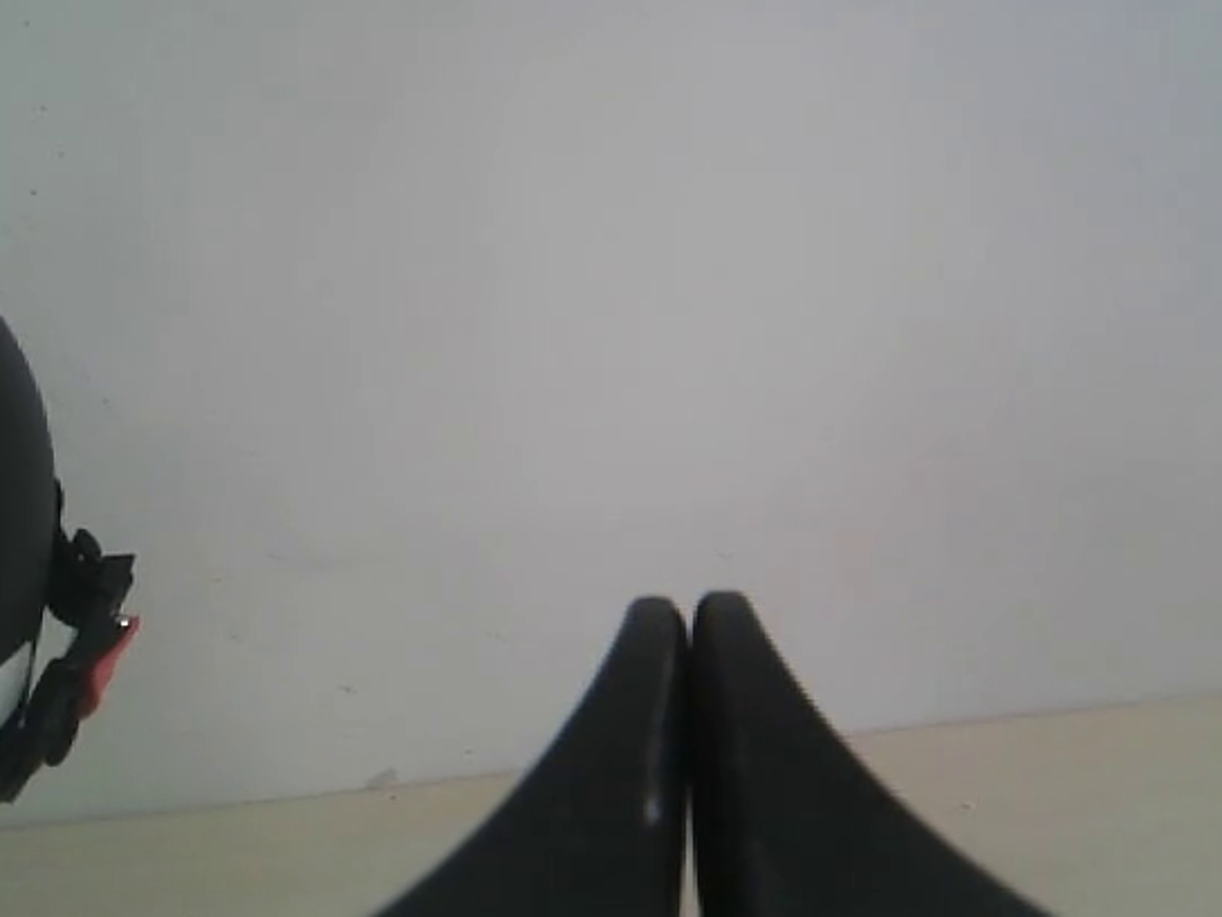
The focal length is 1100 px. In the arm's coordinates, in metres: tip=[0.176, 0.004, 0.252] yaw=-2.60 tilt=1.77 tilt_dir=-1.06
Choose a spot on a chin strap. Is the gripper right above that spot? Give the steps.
Chin strap: at (72, 671)
Where the gripper would land: below the picture
Error right in the picture ≈ -0.196 m
Error up in the picture ≈ 0.216 m
Picture right, in the arm's axes = (cos(yaw), sin(yaw)) = (cos(-2.60), sin(-2.60)) = (-0.857, -0.516)
Picture up, in the arm's axes = (-sin(yaw), cos(yaw)) = (0.516, -0.857)
Move = error right · picture right + error up · picture up = -0.196 · (-0.857, -0.516) + 0.216 · (0.516, -0.857) = (0.279, -0.084) m
Target = tip + move = (0.176, 0.004) + (0.279, -0.084) = (0.455, -0.080) m
Length of the move = √(0.279² + (-0.084)²) = 0.291 m
Lined up (within 0.02 m)? 0.291 ≥ 0.02, so no
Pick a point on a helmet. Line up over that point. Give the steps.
Helmet: at (32, 568)
Where the gripper would land: below the picture
Error right in the picture ≈ -0.192 m
Error up in the picture ≈ 0.202 m
Picture right, in the arm's axes = (cos(yaw), sin(yaw)) = (cos(-2.60), sin(-2.60)) = (-0.857, -0.516)
Picture up, in the arm's axes = (-sin(yaw), cos(yaw)) = (0.516, -0.857)
Move = error right · picture right + error up · picture up = -0.192 · (-0.857, -0.516) + 0.202 · (0.516, -0.857) = (0.269, -0.074) m
Target = tip + move = (0.176, 0.004) + (0.269, -0.074) = (0.445, -0.070) m
Length of the move = √(0.269² + (-0.074)²) = 0.279 m
Already lined up (within 0.02 m)? 0.279 ≥ 0.02, so no
